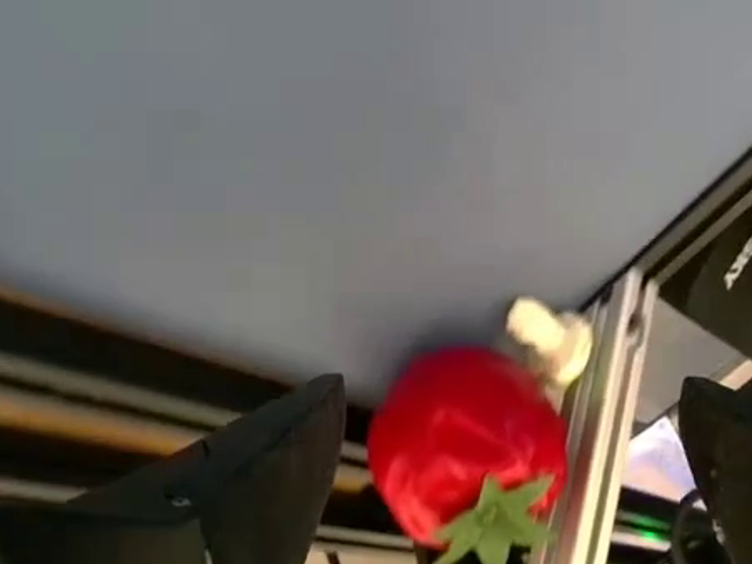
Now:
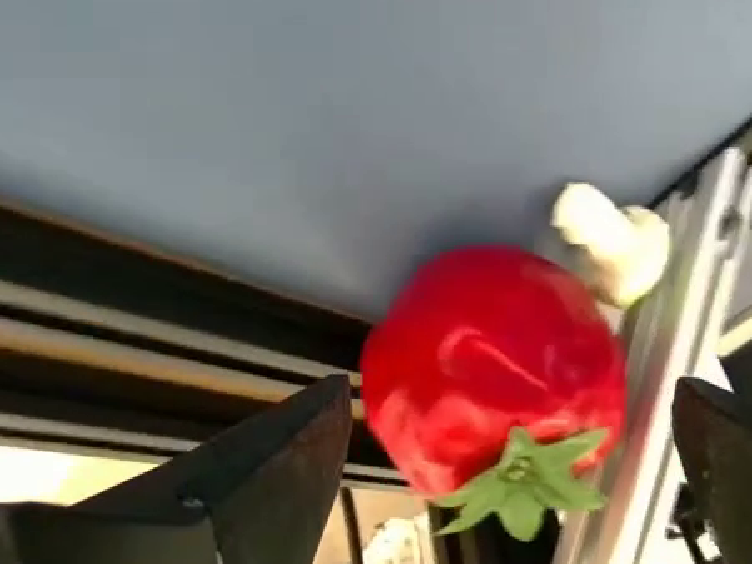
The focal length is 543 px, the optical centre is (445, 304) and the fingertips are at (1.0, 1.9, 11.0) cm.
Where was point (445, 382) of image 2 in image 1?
[434, 447]
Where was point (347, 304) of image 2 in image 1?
[354, 394]
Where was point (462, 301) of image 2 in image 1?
[445, 387]
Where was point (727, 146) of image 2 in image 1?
[634, 263]
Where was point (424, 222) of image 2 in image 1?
[413, 330]
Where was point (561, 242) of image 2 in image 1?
[514, 343]
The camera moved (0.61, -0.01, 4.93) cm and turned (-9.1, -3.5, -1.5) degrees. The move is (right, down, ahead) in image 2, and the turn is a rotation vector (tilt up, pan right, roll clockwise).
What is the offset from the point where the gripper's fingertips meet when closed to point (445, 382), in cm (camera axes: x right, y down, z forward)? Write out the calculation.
In image 1: (434, 447)
Lens distortion: small
Without the rotation = (434, 447) rotated by (9.1, 3.5, 1.5) degrees = (465, 358)
Shift in y = 358 - 382 = -24 px
Pixels from centre = 358 - 304 = 54 px
Depth = (focal length × move down - pixels from centre × move ahead) / shift = (543 × (-0.01) - 54 × 4.93) / (-24) = (-5.43 - 266.22) / (-24) = -271.65 / (-24) = 11.3 cm
Right of the camera = (x - centre x) × depth / focal length = (445 - 445) × 11.3 / 543 = 0.0 cm
Down from the camera = (y - centre y) × depth / focal length = (382 - 304) × 11.3 / 543 = 1.6 cm
Offset = (right, down, depth) - fingertips = (0.0, 1.6, 11.3) - (1.0, 1.9, 11.0) = (-1.0, -0.3, 0.3) cm
Between the fingers? yes
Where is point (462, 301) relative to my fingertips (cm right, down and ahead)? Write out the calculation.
In image 1: (445, 387)
Lens distortion: small
Without the rotation = (445, 387) rotated by (9.1, 3.5, 1.5) degrees = (477, 301)
Shift in x = 477 - 462 = 15 px
Pixels from centre = 477 - 445 = 32 px
Depth = (focal length × move right - pixels from centre × move ahead) / shift = (543 × 0.61 - 32 × 4.93) / 15 = (331.23 - 157.76) / 15 = 173.47 / 15 = 11.6 cm
Right of the camera = (x - centre x) × depth / focal length = (462 - 445) × 11.6 / 543 = 0.4 cm
Down from the camera = (y - centre y) × depth / focal length = (301 - 304) × 11.6 / 543 = -0.1 cm
Offset = (right, down, depth) - fingertips = (0.4, -0.1, 11.6) - (1.0, 1.9, 11.0) = (-0.6, -2.0, 0.6) cm
Between the fingers? maybe
